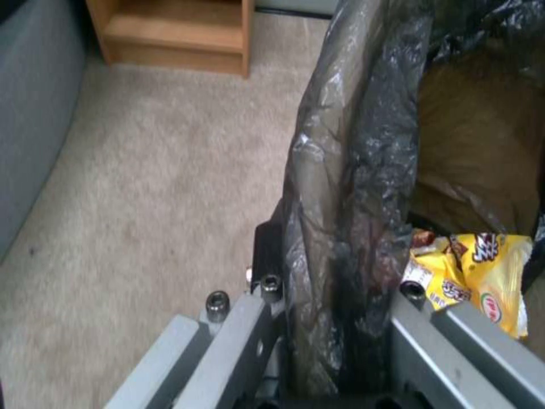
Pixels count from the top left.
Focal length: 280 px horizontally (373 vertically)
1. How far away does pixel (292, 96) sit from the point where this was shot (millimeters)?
828 mm
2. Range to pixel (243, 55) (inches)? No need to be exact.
32 in
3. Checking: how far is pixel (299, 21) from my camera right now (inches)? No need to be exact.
41 in
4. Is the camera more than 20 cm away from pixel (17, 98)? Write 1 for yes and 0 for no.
1
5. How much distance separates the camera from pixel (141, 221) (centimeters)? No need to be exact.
59 cm
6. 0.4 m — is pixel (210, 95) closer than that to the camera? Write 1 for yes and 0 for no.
0
